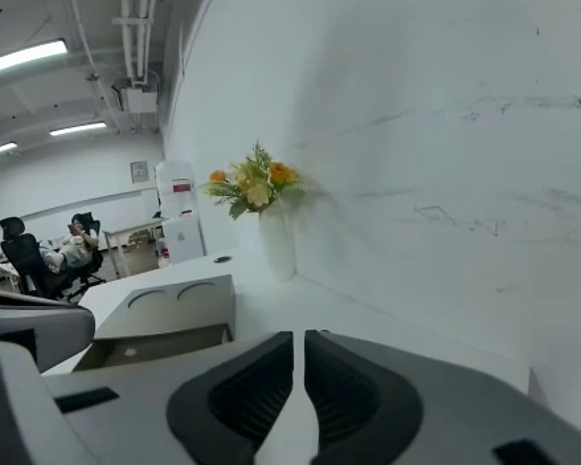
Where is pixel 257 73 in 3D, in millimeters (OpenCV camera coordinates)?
(-96, -444, 476)

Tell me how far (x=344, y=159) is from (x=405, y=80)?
0.152 meters

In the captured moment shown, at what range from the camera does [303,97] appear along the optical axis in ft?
1.182

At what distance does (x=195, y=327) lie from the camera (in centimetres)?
25.9

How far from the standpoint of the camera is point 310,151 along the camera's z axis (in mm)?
384

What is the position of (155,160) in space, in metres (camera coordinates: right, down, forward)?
(-3.505, -1.851, 4.539)

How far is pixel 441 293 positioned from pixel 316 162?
12.09 inches

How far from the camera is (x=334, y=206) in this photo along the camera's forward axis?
0.364 metres

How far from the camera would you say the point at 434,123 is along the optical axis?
0.632 feet

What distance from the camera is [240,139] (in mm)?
639

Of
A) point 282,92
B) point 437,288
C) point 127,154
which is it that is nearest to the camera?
point 437,288

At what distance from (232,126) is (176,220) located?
1.092 meters

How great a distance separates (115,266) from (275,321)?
3.867 m

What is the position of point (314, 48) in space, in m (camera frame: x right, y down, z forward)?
(0.042, -0.353, 0.304)

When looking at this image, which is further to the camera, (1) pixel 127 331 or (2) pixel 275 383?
(1) pixel 127 331

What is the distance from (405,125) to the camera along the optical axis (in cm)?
22.4

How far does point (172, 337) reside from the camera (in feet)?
0.832

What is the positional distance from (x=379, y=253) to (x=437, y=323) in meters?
0.140

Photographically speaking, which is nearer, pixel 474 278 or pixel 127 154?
pixel 474 278

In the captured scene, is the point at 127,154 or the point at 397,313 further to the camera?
the point at 127,154

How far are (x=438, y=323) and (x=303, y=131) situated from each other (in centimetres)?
41.6

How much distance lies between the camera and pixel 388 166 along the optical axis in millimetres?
259

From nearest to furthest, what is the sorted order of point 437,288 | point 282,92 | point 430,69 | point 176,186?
point 430,69
point 437,288
point 282,92
point 176,186
